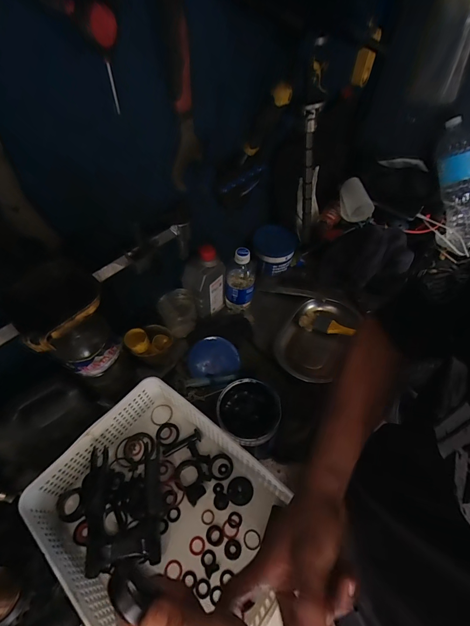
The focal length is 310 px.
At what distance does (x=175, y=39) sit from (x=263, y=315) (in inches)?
22.72

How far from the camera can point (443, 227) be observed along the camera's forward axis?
85.5cm

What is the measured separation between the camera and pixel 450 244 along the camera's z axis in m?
0.855

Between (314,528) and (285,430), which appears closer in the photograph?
(314,528)

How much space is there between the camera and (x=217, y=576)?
0.424 m

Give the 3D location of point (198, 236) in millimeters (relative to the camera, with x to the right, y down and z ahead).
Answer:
(-67, -138, 570)

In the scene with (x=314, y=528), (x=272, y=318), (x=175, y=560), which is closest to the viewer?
(x=314, y=528)

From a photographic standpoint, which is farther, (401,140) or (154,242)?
(401,140)

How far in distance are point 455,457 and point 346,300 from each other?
538 mm

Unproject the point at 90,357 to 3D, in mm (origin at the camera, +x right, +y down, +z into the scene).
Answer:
(-190, 59, 413)

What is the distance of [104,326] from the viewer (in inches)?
17.22

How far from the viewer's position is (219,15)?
41.3 cm

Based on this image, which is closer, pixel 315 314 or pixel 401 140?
pixel 315 314

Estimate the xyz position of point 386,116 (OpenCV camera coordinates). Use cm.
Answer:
(37.0, -47.9, 76.8)

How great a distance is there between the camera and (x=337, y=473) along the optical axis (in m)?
0.331

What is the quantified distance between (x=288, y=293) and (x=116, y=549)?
0.571 meters

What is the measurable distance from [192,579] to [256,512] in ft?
0.381

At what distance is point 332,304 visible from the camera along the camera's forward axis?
72.7 cm

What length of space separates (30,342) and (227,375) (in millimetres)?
359

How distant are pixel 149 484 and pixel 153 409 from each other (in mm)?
132

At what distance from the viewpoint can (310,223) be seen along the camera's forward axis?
2.529 feet

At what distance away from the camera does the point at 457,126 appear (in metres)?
0.863

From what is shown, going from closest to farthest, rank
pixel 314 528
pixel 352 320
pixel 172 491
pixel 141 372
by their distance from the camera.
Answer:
pixel 314 528 < pixel 172 491 < pixel 141 372 < pixel 352 320
